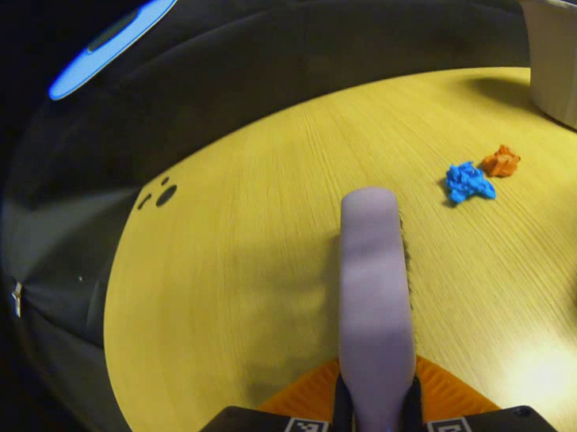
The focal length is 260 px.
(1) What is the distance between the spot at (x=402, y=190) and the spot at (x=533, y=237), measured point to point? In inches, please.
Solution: 4.7in
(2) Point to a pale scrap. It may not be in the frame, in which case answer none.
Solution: none
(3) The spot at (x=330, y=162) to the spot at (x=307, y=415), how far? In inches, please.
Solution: 10.0in
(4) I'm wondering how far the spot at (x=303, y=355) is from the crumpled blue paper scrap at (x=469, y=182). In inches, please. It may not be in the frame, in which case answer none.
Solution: 7.7in
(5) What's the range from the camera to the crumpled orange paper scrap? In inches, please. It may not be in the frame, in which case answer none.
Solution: 6.1in
